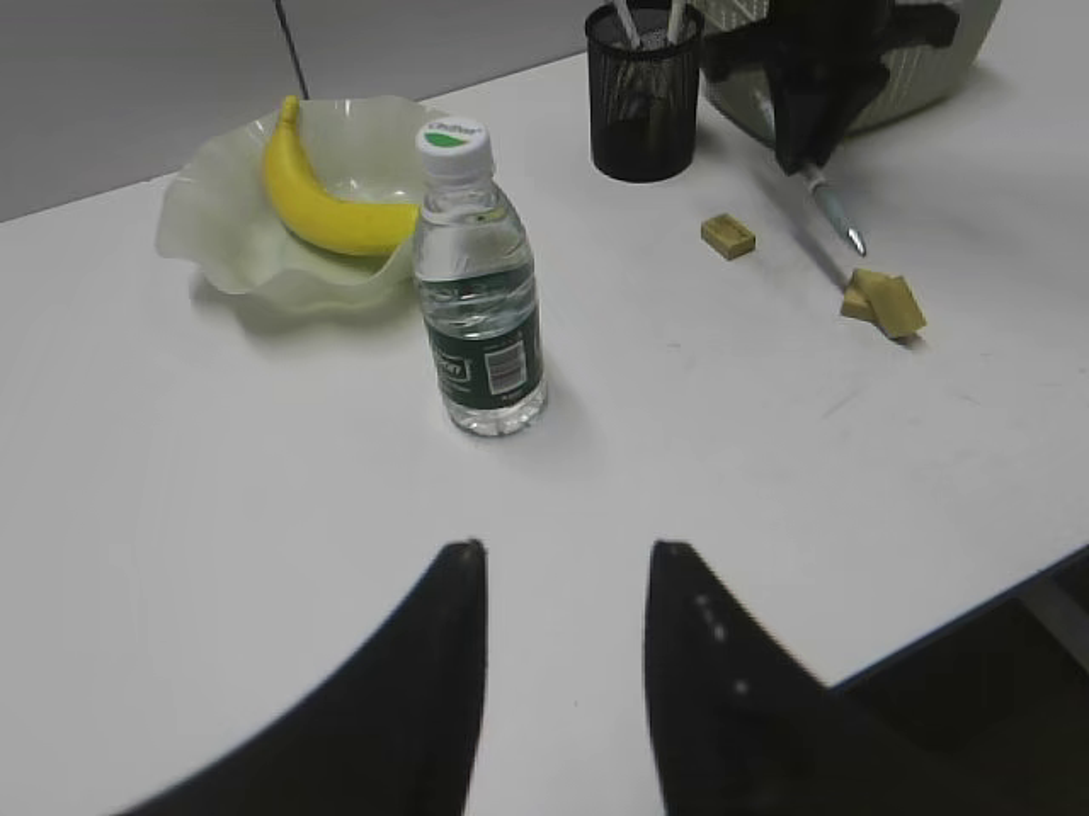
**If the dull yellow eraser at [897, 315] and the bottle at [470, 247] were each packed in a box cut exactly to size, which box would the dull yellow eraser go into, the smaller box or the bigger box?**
the smaller box

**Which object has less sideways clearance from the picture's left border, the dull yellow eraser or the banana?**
the banana

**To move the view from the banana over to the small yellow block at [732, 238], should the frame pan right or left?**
right

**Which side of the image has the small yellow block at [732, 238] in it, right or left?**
right

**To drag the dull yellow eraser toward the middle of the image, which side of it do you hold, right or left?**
left

